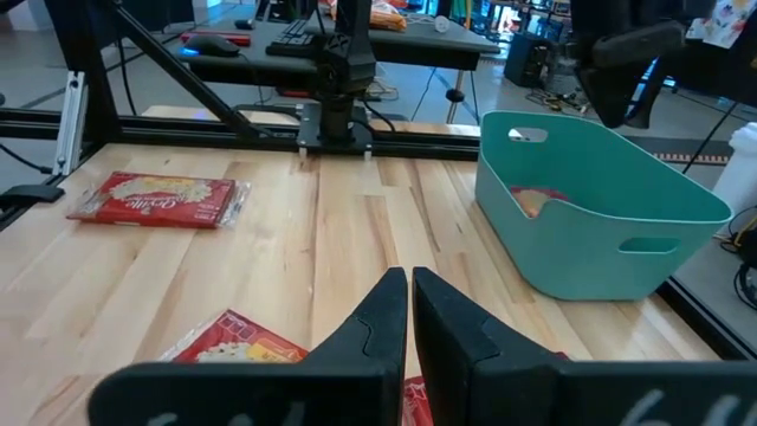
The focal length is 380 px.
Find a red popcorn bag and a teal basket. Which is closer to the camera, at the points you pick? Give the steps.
Red popcorn bag: at (146, 200), depth ≈ 45.5 cm
Teal basket: at (597, 250), depth ≈ 35.6 cm
Compare the depths: 35.6 < 45.5
Closer to the camera: teal basket
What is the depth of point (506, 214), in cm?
45.2
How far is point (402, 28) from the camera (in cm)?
90.6
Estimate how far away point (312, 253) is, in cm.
42.9
